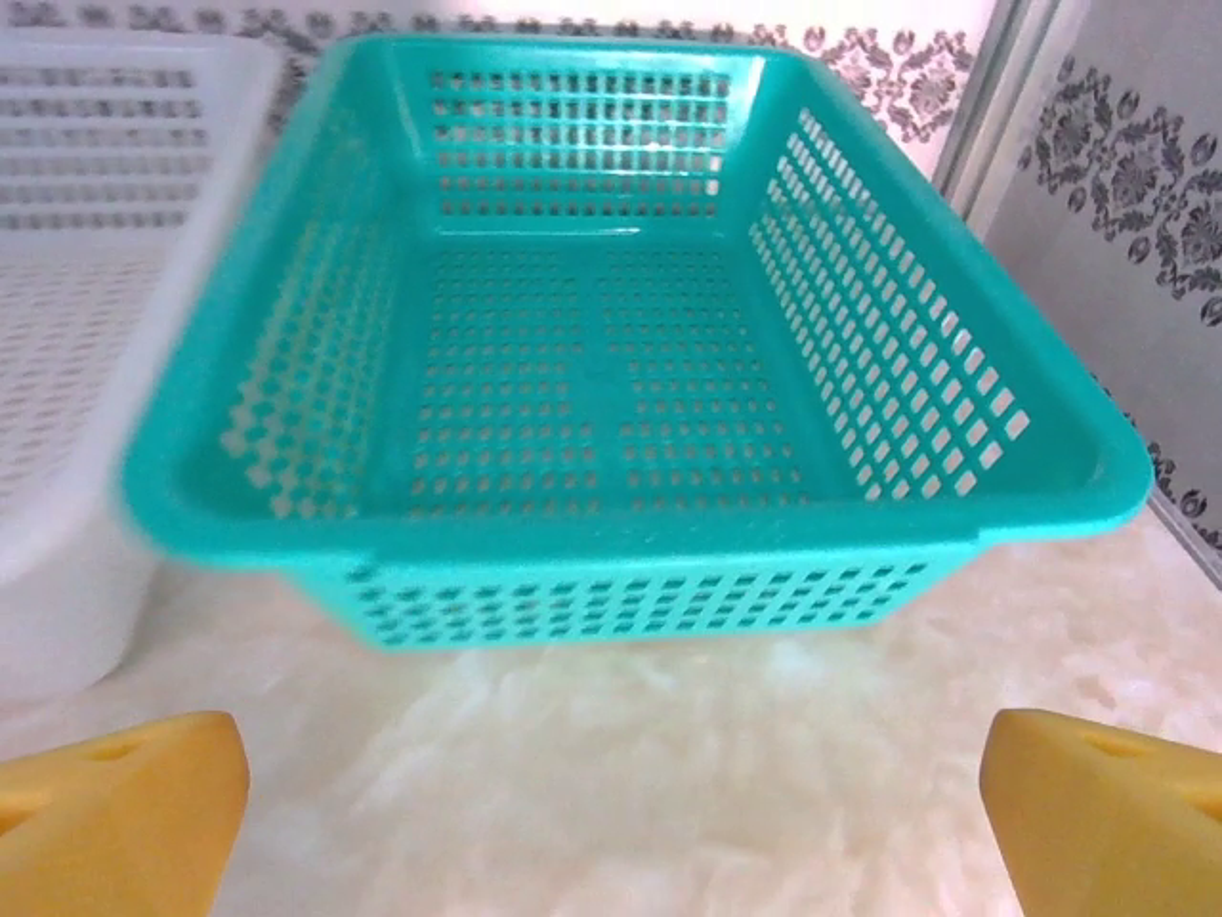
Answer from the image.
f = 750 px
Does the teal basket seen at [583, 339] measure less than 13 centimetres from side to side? No
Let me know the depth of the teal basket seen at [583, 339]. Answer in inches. About 15.2 inches
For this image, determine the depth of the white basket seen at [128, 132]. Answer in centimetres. About 38.6 centimetres
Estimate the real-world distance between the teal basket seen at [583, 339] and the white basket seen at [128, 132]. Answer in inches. About 10.2 inches
